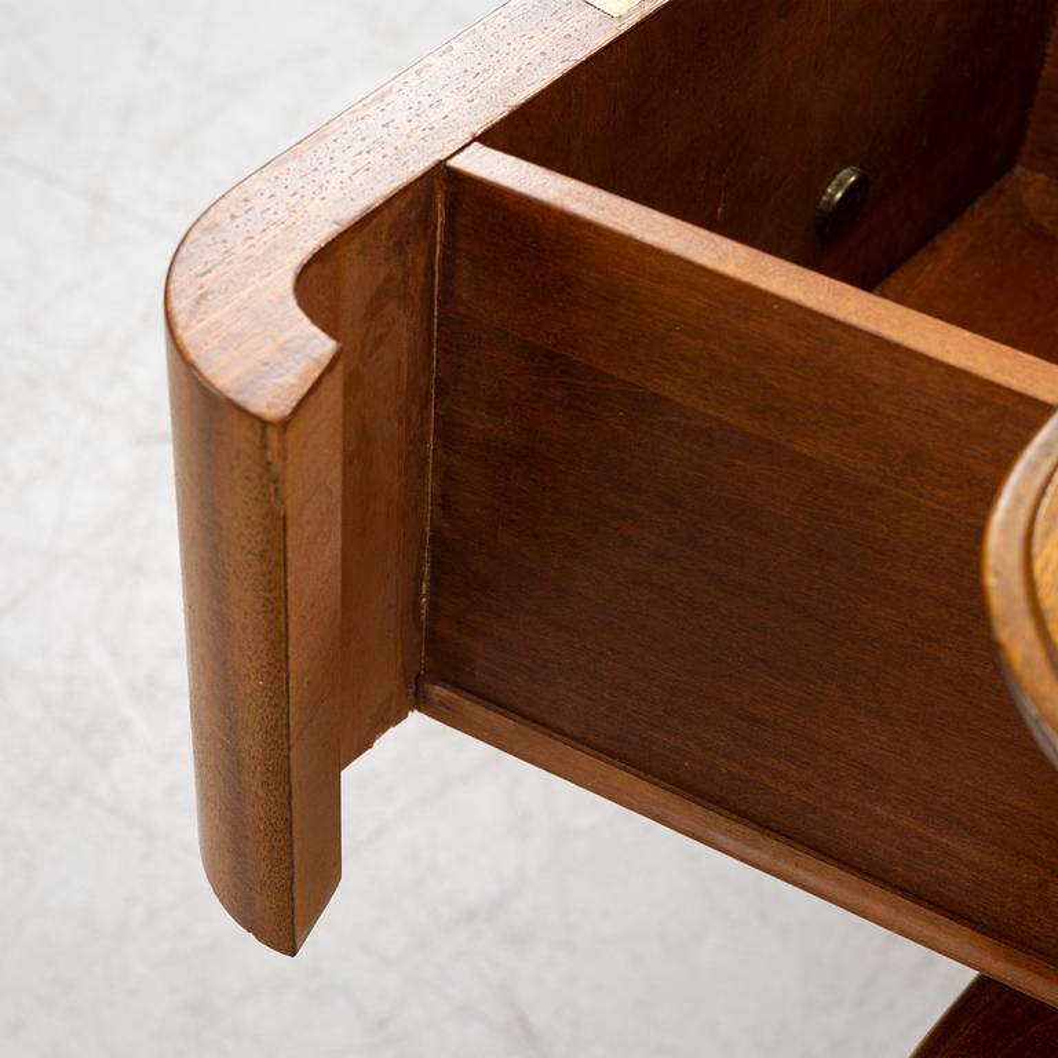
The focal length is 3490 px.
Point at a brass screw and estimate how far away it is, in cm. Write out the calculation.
Position in the image: (841, 201)
Opposite edges: (820, 237), (860, 170)
Size in the image = √((860 − 820)² + (237 − 170)²) = 78 px
Physical size ≈ 1.8 cm
Distance = focal length × physical size ÷ size in the image = 3490 × 1.8 ÷ 78 = 80.5 cm
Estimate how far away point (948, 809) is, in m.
0.674
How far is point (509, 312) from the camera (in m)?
0.660
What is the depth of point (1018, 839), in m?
0.668
